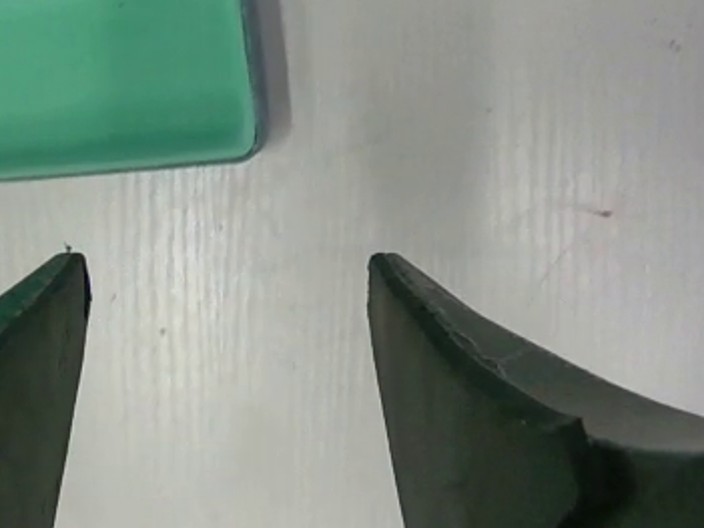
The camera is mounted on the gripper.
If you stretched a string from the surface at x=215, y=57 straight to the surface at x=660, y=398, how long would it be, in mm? about 169 mm
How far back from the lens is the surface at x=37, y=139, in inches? about 10.0 in
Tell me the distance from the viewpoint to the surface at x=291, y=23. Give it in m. about 0.235 m
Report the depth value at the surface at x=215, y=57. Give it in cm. about 23.7 cm
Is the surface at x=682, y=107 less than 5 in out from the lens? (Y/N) N
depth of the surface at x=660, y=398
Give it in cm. about 25.2 cm
